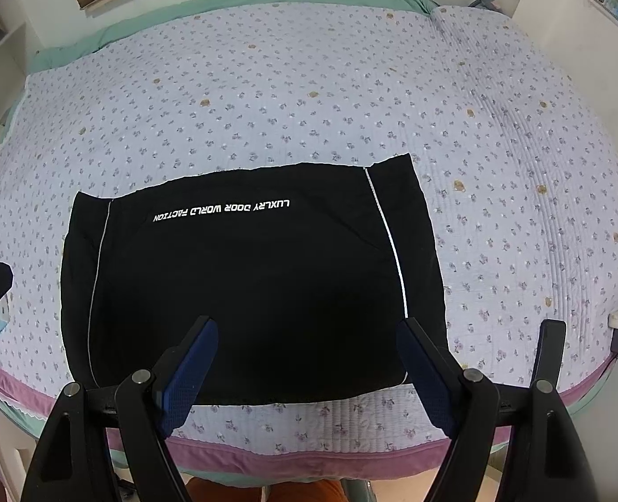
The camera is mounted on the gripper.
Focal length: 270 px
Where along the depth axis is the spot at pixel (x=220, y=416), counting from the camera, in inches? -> 11.2 inches
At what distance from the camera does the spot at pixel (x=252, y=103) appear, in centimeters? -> 45.5 centimeters
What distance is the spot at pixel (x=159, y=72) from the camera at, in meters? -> 0.484 meters
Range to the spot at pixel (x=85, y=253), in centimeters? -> 27.8 centimeters
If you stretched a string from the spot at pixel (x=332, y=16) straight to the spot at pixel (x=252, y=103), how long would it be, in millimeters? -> 396 millimeters
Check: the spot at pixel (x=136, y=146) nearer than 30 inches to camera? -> Yes
